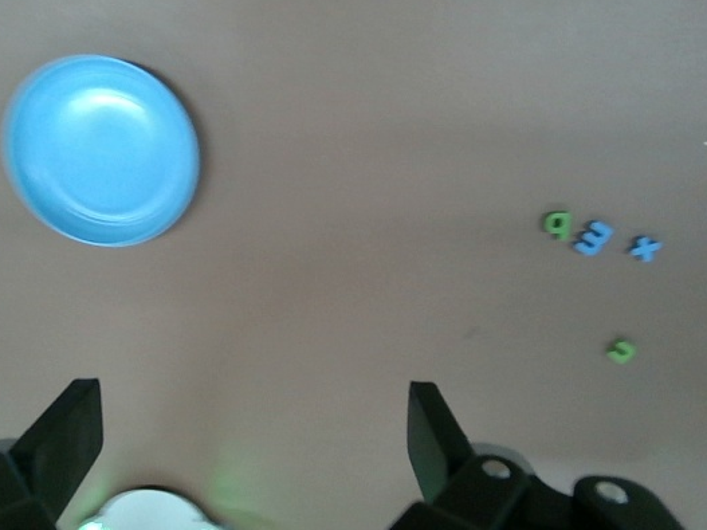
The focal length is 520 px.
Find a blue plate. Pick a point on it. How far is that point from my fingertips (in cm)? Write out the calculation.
Where the fingertips would meet: pixel (254, 410), depth ~ 16.4 cm
Blue plate: pixel (99, 141), depth ~ 55.3 cm
Forward = object depth - fingertip depth = 55.3 - 16.4 = 38.9 cm
Right of the fingertips ~ -18.9 cm
Down from the fingertips ~ -13.9 cm
Distance = sqrt(forward**2 + right**2 + down**2) = sqrt(38.9**2 + (-18.9)**2 + (-13.9)**2) = 45.4 cm
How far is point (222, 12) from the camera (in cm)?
52.0
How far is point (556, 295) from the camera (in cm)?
59.6
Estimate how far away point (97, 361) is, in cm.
63.6
